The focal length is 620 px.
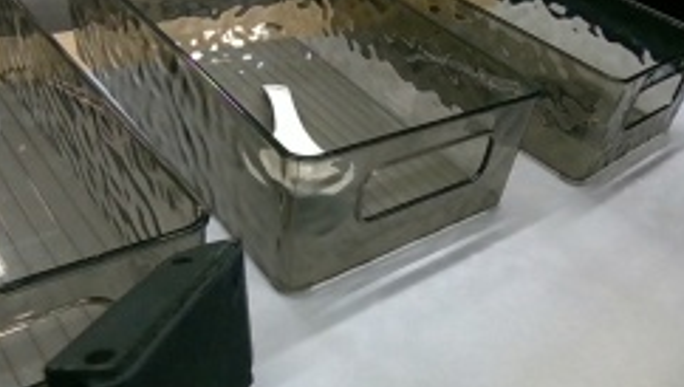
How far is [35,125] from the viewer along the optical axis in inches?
14.08

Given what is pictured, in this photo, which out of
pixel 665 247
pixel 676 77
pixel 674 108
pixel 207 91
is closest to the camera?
pixel 207 91

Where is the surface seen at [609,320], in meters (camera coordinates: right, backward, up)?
(0.135, -0.291, -0.064)

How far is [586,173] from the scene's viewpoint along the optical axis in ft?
1.243

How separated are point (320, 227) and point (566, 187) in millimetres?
192

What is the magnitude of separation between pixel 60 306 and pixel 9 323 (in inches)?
0.50

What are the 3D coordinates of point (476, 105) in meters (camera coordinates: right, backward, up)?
(0.079, -0.353, 0.051)

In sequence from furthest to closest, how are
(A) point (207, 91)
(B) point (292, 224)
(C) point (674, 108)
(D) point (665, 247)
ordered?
1. (C) point (674, 108)
2. (D) point (665, 247)
3. (A) point (207, 91)
4. (B) point (292, 224)

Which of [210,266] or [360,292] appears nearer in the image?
[210,266]

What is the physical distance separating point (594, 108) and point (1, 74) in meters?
0.350

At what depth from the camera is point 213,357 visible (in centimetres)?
8.6

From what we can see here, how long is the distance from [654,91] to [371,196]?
0.671 feet

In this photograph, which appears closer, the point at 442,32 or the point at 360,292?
the point at 360,292

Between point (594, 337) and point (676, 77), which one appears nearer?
point (594, 337)

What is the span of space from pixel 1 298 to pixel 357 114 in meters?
0.273

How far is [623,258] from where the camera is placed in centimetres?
33.1

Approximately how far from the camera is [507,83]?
330 millimetres

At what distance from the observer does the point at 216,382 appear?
0.088 meters

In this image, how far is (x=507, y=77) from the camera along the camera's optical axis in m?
0.329

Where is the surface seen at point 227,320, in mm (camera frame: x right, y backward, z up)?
(-16, -92, -19)

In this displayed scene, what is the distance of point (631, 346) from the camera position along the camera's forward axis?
27.8 cm

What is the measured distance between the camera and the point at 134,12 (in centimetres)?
32.2
